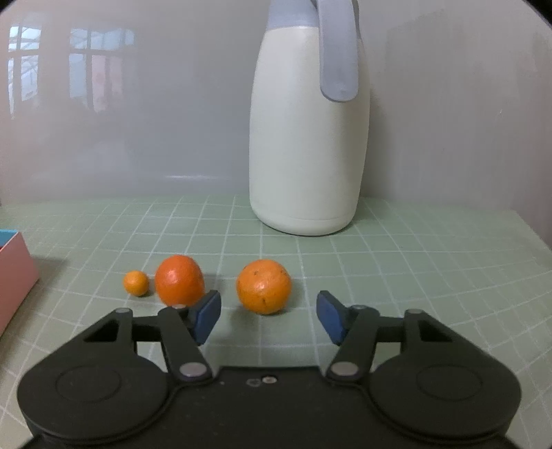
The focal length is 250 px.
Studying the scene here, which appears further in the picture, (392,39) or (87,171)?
(87,171)

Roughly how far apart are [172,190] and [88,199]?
0.512ft

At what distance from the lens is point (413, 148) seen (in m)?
0.332

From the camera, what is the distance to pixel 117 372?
0.049 meters

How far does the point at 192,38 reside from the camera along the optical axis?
257mm

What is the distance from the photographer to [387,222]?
299mm

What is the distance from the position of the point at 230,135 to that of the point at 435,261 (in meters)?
0.300

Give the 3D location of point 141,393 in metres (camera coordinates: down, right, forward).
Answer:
(0.035, -0.028, 0.044)

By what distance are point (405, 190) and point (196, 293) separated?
13.86 inches

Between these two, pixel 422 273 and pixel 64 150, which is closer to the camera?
pixel 422 273

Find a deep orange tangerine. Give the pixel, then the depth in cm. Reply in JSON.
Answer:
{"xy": [179, 279], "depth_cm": 16.1}

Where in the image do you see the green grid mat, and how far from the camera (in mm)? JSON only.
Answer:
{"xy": [397, 262], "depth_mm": 231}

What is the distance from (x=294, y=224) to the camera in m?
0.259

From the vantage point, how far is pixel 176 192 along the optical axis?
1.195 feet

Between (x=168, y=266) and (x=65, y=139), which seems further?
(x=65, y=139)

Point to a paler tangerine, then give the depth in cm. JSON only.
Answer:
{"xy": [264, 286], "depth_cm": 16.3}

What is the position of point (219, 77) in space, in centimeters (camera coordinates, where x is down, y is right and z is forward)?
(-20.9, -6.7, 28.8)

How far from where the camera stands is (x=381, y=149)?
1.103ft

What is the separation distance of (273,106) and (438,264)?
227 millimetres

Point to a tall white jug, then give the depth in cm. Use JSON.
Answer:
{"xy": [307, 131], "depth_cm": 20.7}

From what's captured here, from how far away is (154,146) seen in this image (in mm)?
335
